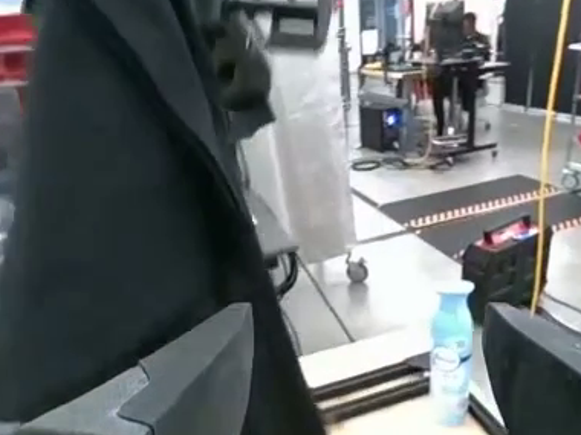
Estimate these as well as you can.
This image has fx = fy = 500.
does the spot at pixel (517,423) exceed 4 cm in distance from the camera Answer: yes
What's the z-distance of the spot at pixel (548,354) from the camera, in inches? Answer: 3.0 in
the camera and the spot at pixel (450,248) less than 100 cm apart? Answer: no
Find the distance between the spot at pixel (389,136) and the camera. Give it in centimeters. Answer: 534.5 cm
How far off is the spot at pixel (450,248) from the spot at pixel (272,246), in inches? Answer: 92.9 in
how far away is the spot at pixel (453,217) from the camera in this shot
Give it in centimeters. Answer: 361.8 cm
